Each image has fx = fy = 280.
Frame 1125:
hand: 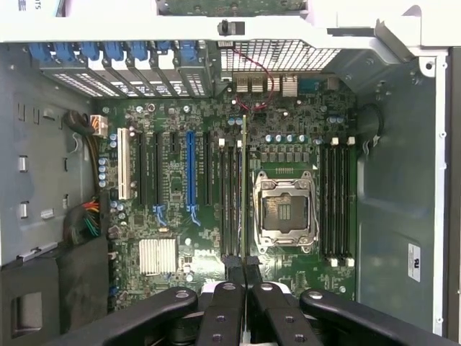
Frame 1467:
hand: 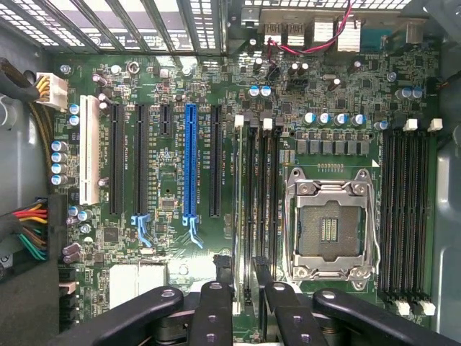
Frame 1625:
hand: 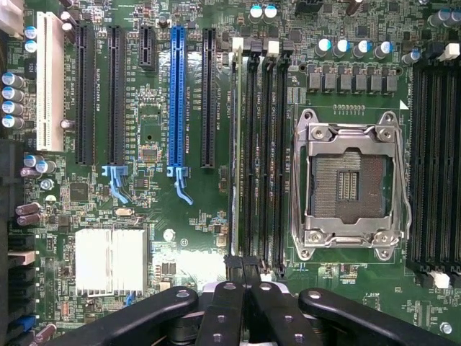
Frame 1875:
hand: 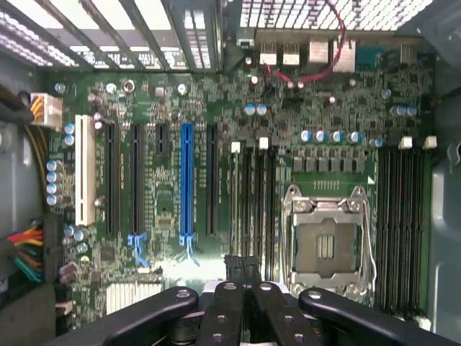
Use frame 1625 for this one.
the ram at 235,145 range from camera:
7.4 inches
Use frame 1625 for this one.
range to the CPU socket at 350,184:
7.5 inches
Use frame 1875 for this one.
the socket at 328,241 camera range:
9.2 inches
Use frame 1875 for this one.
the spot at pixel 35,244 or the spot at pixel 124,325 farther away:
The spot at pixel 35,244
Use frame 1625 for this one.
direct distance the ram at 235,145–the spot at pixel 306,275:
4.0 inches
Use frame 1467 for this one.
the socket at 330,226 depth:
9.2 inches
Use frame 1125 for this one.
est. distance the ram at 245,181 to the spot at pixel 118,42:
7.8 inches
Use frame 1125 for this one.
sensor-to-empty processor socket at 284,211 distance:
13.8 inches
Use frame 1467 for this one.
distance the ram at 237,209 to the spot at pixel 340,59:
5.7 inches
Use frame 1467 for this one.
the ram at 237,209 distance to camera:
9.2 inches
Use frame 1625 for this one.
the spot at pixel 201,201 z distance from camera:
7.5 inches
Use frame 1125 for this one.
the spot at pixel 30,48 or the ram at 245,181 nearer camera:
The spot at pixel 30,48
